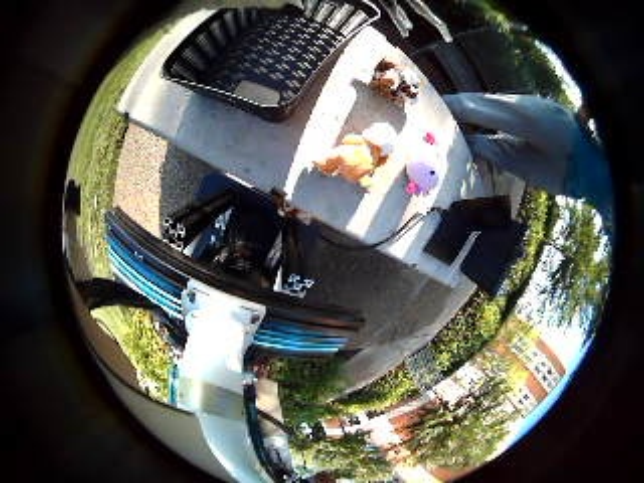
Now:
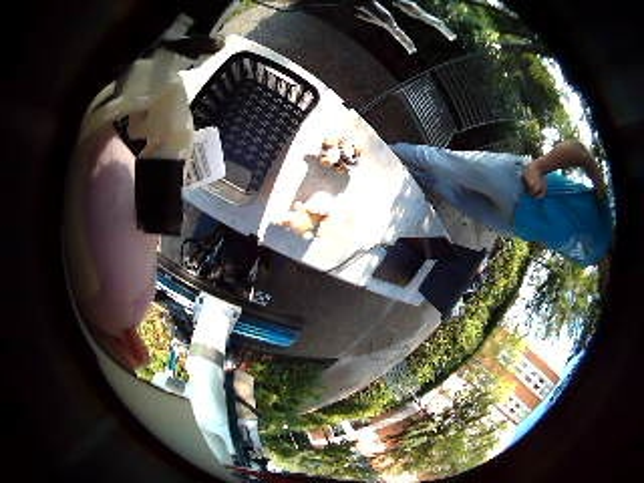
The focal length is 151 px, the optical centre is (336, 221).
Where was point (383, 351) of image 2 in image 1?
[405, 338]
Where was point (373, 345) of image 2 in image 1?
[396, 332]
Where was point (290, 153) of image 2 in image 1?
[334, 75]
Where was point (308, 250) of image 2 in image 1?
[356, 213]
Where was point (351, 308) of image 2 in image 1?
[378, 294]
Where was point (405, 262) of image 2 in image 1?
[454, 234]
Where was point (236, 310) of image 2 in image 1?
[256, 312]
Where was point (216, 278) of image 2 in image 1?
[221, 262]
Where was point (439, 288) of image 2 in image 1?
[485, 265]
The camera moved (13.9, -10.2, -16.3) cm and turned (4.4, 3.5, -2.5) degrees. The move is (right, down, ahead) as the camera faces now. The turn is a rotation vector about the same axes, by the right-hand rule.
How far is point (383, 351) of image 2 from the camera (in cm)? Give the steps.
Same point in image 1: (405, 338)
Lens distortion: too large to triangulate
Depth ~ 218.6 cm
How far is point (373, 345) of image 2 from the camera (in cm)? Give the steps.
Same point in image 1: (396, 332)
Lens distortion: too large to triangulate
Depth ~ 195.2 cm
